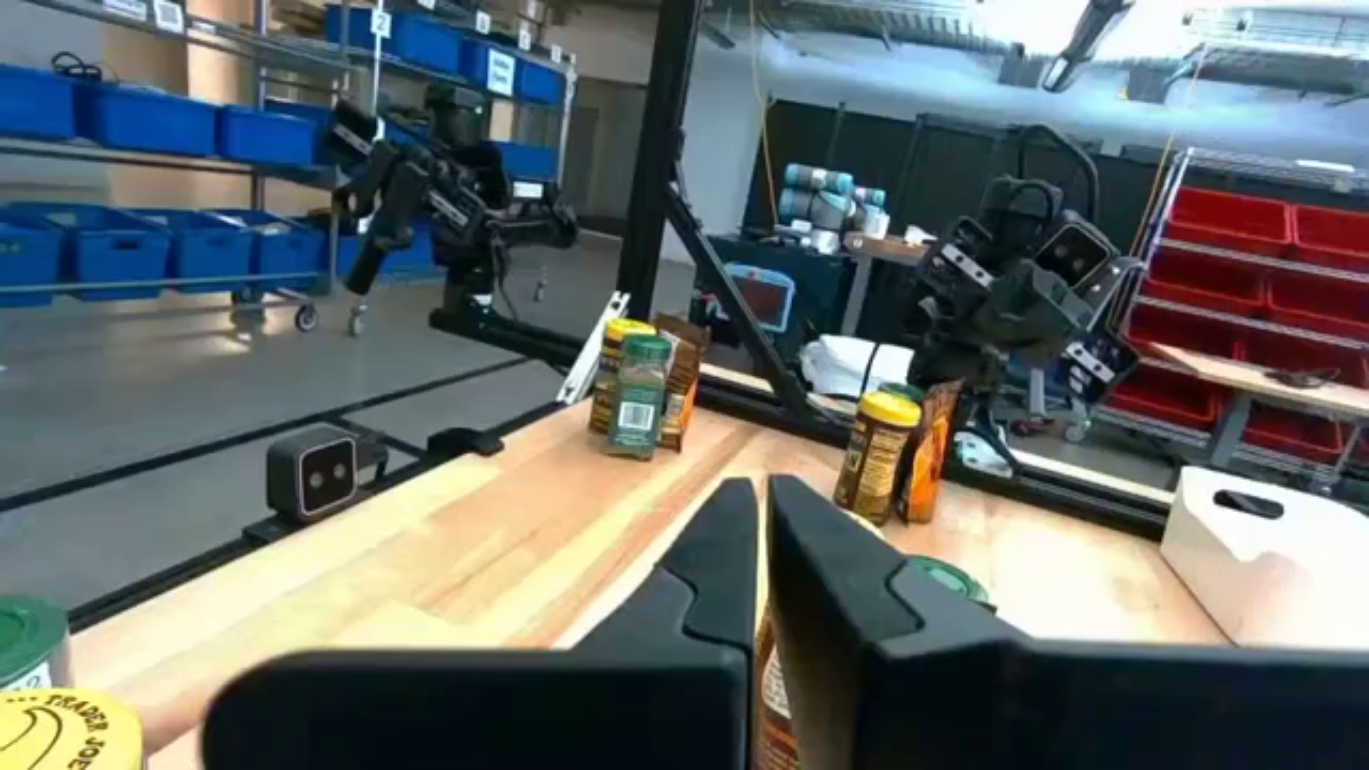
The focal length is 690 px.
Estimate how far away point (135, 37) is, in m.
3.00
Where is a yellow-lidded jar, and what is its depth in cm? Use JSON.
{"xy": [890, 416], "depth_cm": 54.3}
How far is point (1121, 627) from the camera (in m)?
0.49
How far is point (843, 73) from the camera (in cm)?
475.3
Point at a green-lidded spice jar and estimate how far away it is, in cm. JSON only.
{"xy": [638, 394], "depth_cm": 60.1}
